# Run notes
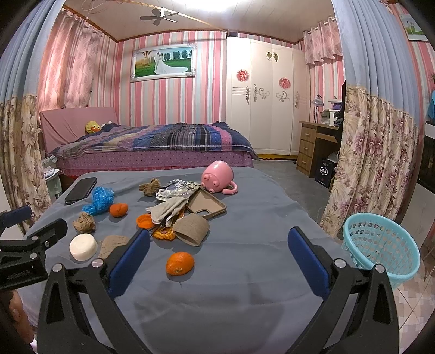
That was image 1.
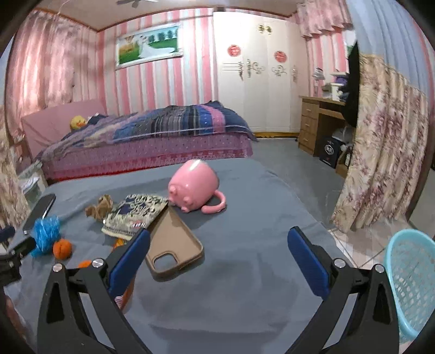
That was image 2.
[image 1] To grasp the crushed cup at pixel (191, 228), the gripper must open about 5.8 centimeters.
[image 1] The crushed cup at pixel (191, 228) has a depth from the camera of 27.6 centimeters.
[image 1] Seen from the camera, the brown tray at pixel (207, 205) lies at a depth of 39.3 centimeters.
